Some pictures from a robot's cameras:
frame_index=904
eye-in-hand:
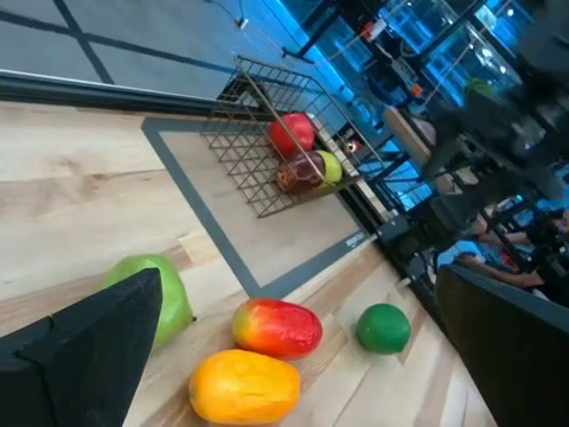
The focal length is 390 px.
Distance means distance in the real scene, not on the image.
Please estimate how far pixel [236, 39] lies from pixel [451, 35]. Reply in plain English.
The direct distance between pixel [236, 39] and pixel [451, 35] works out to 2.10 metres.
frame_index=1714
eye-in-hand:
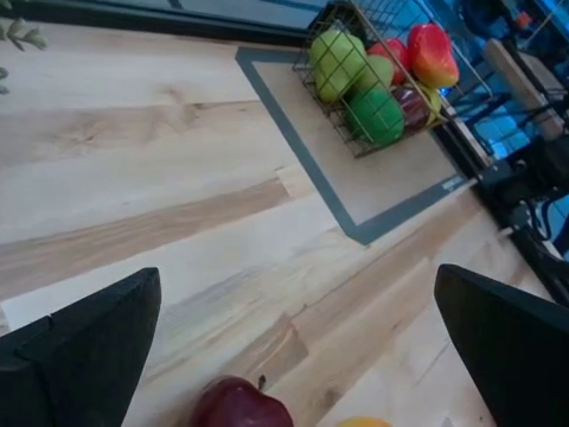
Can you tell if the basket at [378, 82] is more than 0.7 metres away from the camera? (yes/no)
No.
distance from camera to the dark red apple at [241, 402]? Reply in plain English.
Along the camera's viewing axis, the dark red apple at [241, 402] is 0.21 metres out.
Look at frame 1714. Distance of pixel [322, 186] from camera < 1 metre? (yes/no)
Yes.
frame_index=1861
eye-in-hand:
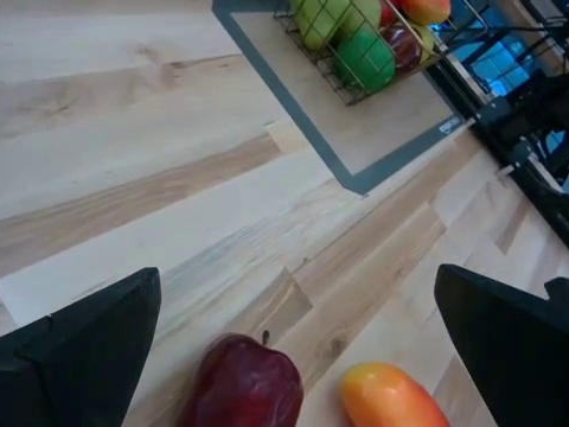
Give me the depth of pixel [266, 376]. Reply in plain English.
From where the picture was taken, pixel [266, 376] is about 0.21 metres away.
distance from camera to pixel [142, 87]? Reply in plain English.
From the lens, pixel [142, 87] is about 0.34 metres away.
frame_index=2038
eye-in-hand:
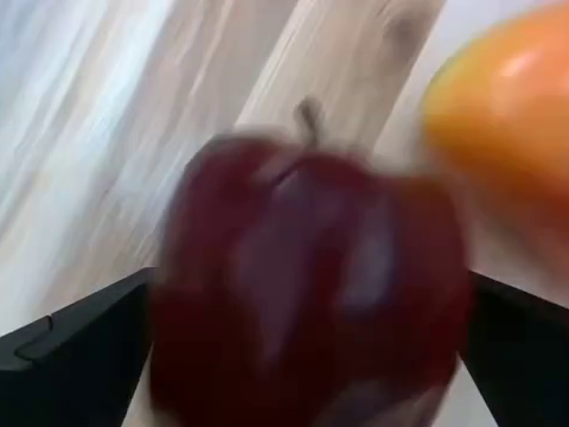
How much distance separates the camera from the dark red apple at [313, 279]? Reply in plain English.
Relative to the camera, the dark red apple at [313, 279] sits at a depth of 0.07 metres.
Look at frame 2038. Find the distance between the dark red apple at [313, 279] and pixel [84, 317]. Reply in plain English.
Measured in 3D, the distance from the dark red apple at [313, 279] to pixel [84, 317] is 0.05 metres.
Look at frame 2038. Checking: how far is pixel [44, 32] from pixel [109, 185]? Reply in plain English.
The 3D distance between pixel [44, 32] and pixel [109, 185] comes to 0.06 metres.
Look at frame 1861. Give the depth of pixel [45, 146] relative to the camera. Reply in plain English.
Pixel [45, 146] appears at a camera distance of 0.26 metres.
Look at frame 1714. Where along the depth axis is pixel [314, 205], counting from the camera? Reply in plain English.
The range from the camera to pixel [314, 205] is 0.43 metres.
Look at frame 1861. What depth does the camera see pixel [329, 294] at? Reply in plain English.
The depth of pixel [329, 294] is 0.35 metres.
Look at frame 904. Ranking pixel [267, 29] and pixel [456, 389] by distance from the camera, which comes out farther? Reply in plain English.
Depth comparison of pixel [267, 29] and pixel [456, 389]: the farther is pixel [267, 29].
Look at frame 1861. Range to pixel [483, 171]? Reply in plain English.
Measured from the camera, pixel [483, 171] is 0.66 metres away.
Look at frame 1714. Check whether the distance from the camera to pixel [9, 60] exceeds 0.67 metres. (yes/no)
No.
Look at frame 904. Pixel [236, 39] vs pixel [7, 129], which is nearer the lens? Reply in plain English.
Between pixel [236, 39] and pixel [7, 129], the lens is nearest to pixel [7, 129].
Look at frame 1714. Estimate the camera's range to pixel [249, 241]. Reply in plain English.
Pixel [249, 241] has a depth from the camera of 0.35 metres.
